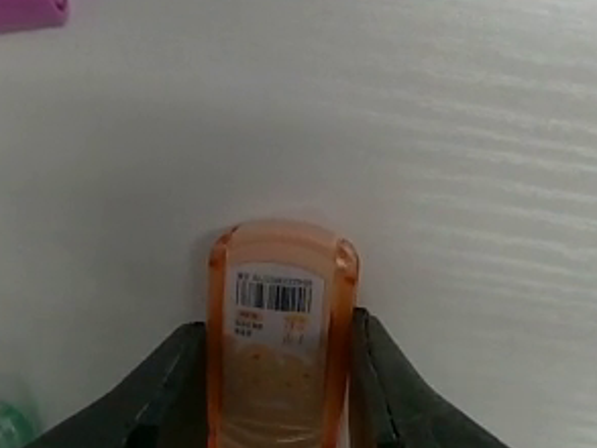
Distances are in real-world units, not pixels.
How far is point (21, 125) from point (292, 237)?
0.177ft

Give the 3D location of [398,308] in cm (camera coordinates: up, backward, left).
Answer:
(-1.6, -15.0, -1.9)

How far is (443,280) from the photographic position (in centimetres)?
14.9

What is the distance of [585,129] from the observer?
14.3cm

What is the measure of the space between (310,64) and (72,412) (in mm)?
81

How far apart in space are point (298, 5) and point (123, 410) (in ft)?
0.254

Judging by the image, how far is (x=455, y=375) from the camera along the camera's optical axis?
0.152 metres

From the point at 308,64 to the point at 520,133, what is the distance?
0.130ft

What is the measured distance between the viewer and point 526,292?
14.9 centimetres

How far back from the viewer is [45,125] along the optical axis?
14.8 centimetres

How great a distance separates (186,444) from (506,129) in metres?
0.079

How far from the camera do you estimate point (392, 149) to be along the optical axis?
14.5 centimetres

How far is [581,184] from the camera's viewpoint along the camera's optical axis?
145mm

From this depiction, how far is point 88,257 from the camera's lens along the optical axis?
0.152 metres

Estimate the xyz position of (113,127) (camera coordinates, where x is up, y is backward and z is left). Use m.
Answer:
(0.018, -0.147, 0.034)

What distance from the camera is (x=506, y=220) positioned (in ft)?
0.481

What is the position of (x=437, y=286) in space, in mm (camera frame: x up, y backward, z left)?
(-12, -149, -26)
